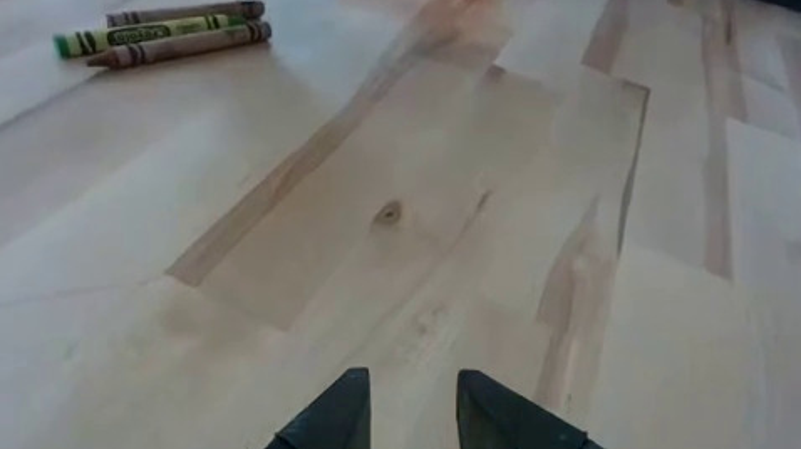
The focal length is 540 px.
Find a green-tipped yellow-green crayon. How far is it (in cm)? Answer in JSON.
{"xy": [84, 42], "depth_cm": 23.4}
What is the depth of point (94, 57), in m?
0.231
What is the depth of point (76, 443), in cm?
12.6
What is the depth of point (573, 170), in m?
0.241
